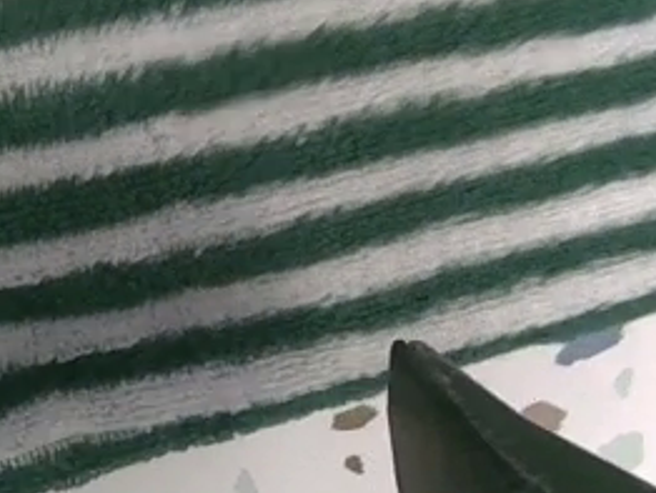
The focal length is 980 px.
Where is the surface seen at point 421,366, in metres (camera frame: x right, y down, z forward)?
(0.012, 0.015, 0.130)

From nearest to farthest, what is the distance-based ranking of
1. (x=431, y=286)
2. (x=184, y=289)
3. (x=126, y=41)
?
(x=126, y=41) < (x=184, y=289) < (x=431, y=286)

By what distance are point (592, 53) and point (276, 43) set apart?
0.228 ft

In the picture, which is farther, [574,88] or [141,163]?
[574,88]

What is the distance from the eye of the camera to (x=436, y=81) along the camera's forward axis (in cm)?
19.2

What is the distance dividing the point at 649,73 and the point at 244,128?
9.1 cm

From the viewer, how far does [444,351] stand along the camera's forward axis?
22.0cm

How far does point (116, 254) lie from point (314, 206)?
0.04m

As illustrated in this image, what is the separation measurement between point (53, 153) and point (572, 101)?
0.352ft

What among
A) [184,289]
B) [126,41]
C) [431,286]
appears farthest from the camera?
[431,286]

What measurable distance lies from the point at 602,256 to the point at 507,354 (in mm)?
31

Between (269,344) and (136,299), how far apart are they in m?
0.03

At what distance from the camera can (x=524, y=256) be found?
0.22 meters

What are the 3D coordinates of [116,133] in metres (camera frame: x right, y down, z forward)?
(-0.038, -0.020, 0.171)

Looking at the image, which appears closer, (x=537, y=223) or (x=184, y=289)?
(x=184, y=289)

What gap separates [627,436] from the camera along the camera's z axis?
0.26 meters

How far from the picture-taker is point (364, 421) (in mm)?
220

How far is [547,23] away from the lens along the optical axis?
0.647ft

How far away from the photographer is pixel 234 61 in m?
0.17

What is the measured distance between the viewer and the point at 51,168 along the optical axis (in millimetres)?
168

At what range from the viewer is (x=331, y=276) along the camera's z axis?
0.658 feet

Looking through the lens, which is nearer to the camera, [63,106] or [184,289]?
[63,106]

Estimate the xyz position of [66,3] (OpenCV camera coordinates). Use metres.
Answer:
(-0.044, -0.041, 0.158)
